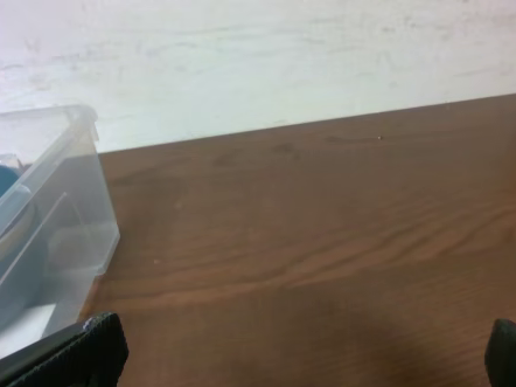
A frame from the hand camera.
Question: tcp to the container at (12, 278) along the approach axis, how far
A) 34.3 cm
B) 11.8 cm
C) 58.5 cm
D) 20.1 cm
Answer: B) 11.8 cm

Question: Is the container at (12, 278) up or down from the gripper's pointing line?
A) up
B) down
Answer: B) down

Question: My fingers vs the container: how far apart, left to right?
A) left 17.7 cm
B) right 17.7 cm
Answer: A) left 17.7 cm

